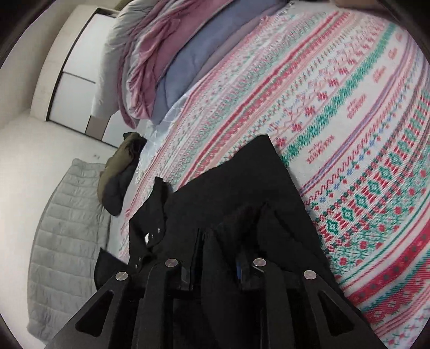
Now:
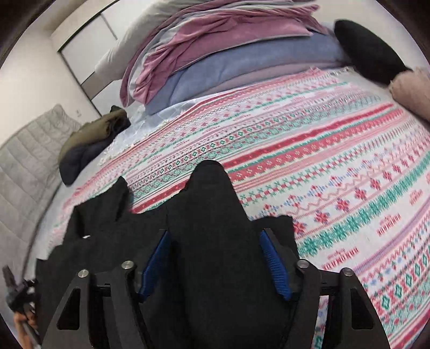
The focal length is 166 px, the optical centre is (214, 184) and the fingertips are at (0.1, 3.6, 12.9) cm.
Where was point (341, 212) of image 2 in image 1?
[310, 116]
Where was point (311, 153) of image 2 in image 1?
[277, 87]
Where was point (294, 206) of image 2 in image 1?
[274, 129]
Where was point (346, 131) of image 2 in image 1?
[300, 56]
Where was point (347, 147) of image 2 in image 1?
[304, 67]
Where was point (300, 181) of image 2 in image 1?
[274, 111]
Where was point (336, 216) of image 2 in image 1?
[307, 120]
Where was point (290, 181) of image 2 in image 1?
[268, 114]
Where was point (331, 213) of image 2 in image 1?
[302, 120]
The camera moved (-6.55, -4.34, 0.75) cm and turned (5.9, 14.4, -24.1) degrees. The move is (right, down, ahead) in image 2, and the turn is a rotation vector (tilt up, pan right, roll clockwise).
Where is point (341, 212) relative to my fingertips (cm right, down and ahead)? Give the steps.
Same point in image 1: (310, 116)
Lens distortion: too large to triangulate
Estimated depth ≈ 13.6 cm
Right of the camera ≈ 13.6 cm
Down from the camera ≈ 2.9 cm
Offset = (right, down, depth) − fingertips = (13.6, 2.9, 13.6) − (0.1, 3.6, 12.9) = (13.5, -0.7, 0.7) cm
Between the fingers? no
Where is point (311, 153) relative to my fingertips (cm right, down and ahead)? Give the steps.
Same point in image 1: (277, 87)
Lens distortion: noticeable, but triangulation still works here
Corrected for the turn = (277, 87) rotated by (-5.9, -14.4, 24.1) degrees = (258, 136)
Disparity in x = 258 − 311 = -53 px
Pixels from centre = 258 − 214 = 44 px
Depth = (focal length × move right − pixels from centre × move ahead) ÷ disparity = (166 × (-6.55) − 44 × 0.75) ÷ (-53) = (-1087.3 − 33) ÷ (-53) = -1120.3 ÷ (-53) = 21.1 cm
Right of the camera ≈ 14.4 cm
Down from the camera ≈ -4.6 cm
Offset = (right, down, depth) − fingertips = (14.4, -4.6, 21.1) − (0.1, 3.6, 12.9) = (14.3, -8.2, 8.2) cm
Between the fingers? no
